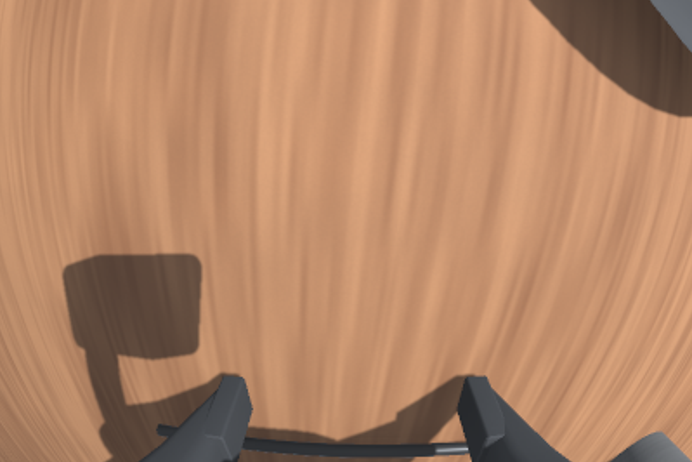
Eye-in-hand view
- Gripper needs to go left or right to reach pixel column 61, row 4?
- left
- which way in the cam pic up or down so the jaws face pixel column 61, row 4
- up
